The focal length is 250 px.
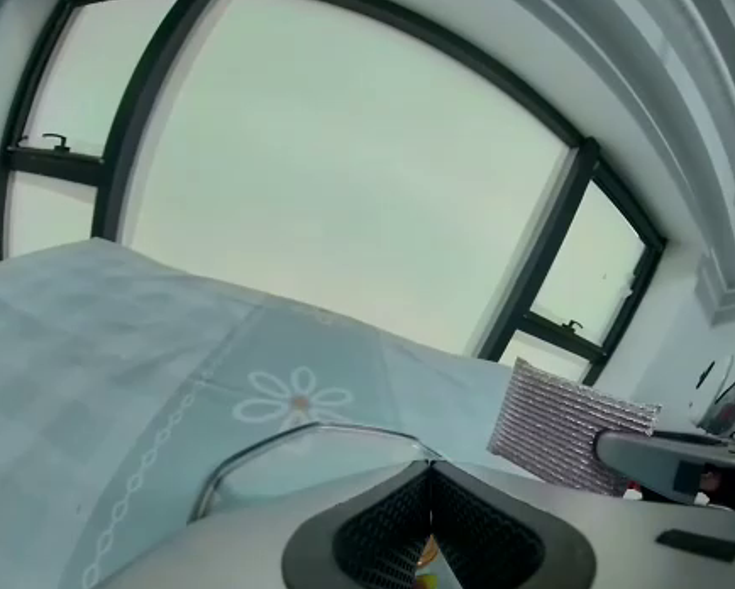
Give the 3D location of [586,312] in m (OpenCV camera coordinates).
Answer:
(1.197, 0.062, 1.086)

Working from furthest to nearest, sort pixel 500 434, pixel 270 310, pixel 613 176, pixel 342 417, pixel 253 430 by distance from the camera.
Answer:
pixel 613 176 > pixel 270 310 > pixel 342 417 > pixel 253 430 > pixel 500 434

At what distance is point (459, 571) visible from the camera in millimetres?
56

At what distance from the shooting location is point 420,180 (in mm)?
914

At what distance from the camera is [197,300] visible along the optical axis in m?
0.476

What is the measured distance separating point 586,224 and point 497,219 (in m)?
0.517

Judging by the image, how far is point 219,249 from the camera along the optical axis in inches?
36.76

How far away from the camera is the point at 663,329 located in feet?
2.747

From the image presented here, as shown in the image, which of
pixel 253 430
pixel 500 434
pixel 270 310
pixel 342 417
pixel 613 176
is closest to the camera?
pixel 500 434

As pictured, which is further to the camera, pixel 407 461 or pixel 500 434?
pixel 407 461

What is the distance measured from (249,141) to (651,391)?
86.97 inches

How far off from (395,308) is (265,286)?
0.508m

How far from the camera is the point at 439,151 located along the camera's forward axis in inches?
34.96

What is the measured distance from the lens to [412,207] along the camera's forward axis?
0.938 meters

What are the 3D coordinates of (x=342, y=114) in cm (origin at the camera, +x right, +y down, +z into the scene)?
(-10.9, -63.2, 84.4)

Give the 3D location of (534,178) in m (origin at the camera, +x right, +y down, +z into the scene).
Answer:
(0.682, -0.530, 0.921)

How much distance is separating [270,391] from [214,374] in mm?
75

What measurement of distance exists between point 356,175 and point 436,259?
0.432 metres

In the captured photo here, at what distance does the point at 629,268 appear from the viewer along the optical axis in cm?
103.6

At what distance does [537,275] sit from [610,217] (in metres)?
0.618

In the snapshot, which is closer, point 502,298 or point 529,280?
point 529,280

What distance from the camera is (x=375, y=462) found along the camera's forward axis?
9.75 inches

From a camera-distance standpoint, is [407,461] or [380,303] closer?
[407,461]
